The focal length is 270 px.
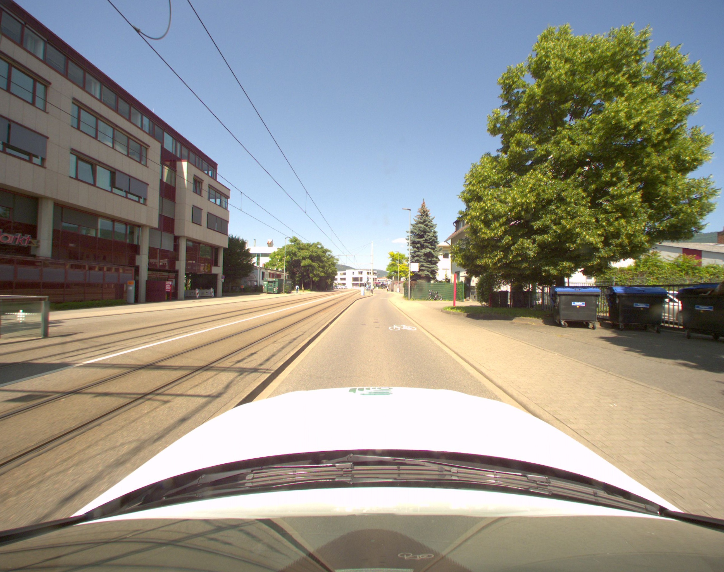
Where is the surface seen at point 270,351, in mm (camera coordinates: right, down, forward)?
(-2077, 1418, 5806)

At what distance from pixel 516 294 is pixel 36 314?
20.1 meters

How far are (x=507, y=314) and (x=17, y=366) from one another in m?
14.2

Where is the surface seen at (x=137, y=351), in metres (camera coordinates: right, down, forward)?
(-4.65, 1.34, 5.49)

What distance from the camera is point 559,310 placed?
947 cm

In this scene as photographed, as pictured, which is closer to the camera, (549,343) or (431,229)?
(549,343)

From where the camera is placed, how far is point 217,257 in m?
37.7

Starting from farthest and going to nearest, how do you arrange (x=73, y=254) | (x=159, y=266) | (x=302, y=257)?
(x=302, y=257), (x=159, y=266), (x=73, y=254)

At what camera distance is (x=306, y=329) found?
8.82 m

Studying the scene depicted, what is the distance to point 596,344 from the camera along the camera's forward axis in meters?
6.29

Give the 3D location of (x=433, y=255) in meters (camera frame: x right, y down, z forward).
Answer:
(8.54, -3.60, 34.66)

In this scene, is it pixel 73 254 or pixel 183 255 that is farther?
pixel 183 255

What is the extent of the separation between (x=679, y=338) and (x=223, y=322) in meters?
14.1

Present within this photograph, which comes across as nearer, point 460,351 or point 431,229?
point 460,351

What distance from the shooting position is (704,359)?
4.97 metres

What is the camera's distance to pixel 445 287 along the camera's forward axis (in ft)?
90.0

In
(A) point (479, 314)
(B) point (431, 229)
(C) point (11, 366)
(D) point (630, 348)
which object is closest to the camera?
(C) point (11, 366)

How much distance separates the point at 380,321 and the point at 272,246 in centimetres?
7224

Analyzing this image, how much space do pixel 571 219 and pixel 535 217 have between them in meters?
1.12

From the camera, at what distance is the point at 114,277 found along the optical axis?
21262 mm

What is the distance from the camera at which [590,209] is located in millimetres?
9471

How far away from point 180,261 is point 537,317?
33928 mm

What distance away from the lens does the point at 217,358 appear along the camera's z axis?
521cm
